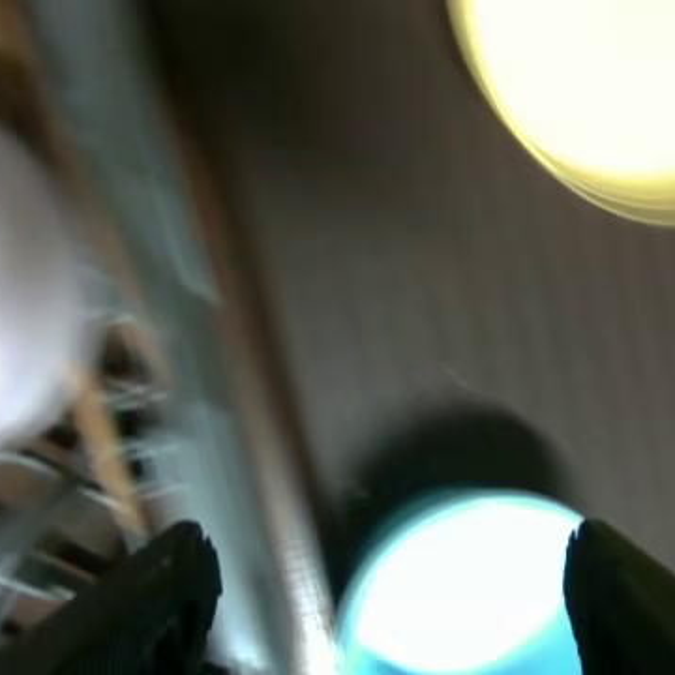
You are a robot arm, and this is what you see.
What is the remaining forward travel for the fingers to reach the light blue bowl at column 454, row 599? About 0.120m.
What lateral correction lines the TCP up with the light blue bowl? Right 0.033m.
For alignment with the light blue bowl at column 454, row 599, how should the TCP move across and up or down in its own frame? Right 0.033m, then down 0.150m.
